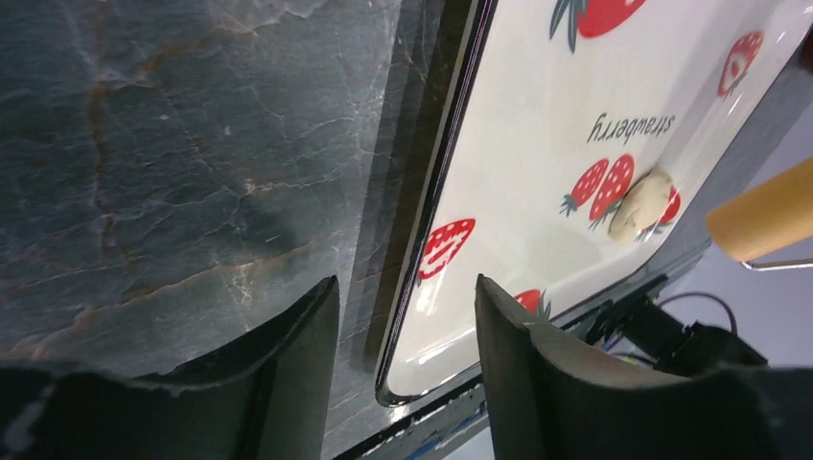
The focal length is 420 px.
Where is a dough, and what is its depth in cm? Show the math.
Position in the image: (644, 203)
Opposite edges: (615, 241), (668, 175)
Size in pixels = sqrt((668 - 615)^2 + (241 - 175)^2) = 85 px
Actual size ≈ 6.6 cm
Depth = focal length * actual size / size in pixels = 420 * 6.6 / 85 = 32.6 cm
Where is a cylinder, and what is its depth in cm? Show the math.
Position in the image: (760, 222)
Opposite edges: (756, 187), (787, 245)
Size in pixels = sqrt((787 - 756)^2 + (245 - 187)^2) = 66 px
Actual size ≈ 3.9 cm
Depth = focal length * actual size / size in pixels = 420 * 3.9 / 66 = 24.8 cm
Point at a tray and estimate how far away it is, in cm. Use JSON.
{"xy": [616, 90], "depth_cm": 21.7}
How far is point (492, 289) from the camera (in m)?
0.126
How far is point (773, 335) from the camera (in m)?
0.708
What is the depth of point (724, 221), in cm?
26.9
